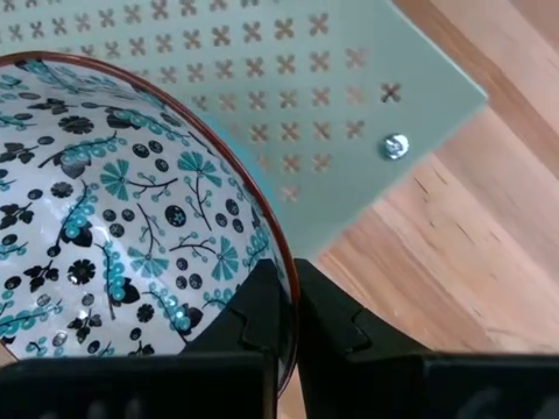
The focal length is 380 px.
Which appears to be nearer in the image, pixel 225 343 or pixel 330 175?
pixel 225 343

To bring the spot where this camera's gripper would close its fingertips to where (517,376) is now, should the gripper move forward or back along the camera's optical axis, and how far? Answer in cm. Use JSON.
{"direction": "back", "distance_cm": 7.2}

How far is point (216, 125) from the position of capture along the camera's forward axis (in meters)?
0.14

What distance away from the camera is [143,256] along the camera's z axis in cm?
14.8

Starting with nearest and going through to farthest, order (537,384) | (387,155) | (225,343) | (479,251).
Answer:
1. (537,384)
2. (225,343)
3. (387,155)
4. (479,251)

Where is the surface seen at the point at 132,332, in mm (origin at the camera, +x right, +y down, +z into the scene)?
(-57, 47, 142)

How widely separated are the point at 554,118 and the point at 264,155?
213 millimetres

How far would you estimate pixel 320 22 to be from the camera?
0.396 ft

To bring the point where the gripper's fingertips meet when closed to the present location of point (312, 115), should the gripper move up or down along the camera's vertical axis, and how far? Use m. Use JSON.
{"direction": "up", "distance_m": 0.051}

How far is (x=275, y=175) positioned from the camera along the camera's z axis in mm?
139

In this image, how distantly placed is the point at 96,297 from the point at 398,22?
0.473 feet

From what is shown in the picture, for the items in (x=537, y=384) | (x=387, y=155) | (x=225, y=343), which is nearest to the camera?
(x=537, y=384)

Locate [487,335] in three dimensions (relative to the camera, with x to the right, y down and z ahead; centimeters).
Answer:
(15.7, 9.6, 29.8)

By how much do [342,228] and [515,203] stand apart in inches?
7.41

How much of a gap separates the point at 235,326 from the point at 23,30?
15.7cm

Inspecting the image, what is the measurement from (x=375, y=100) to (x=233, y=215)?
6.0 cm

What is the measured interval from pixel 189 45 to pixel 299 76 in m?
0.04

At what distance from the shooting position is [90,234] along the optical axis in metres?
0.15

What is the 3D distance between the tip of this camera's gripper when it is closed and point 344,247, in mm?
201

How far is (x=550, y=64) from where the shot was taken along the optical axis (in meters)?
0.24

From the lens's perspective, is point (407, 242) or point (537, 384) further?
point (407, 242)

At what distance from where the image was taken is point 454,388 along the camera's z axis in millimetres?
38

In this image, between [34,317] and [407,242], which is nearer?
[34,317]

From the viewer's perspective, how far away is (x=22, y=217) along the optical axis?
0.14 metres

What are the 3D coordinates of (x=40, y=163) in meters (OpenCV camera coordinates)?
(-0.090, -0.017, 0.135)

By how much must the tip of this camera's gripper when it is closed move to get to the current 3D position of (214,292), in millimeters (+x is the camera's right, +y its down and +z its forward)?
(-26, 12, 30)

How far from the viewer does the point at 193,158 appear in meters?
0.13
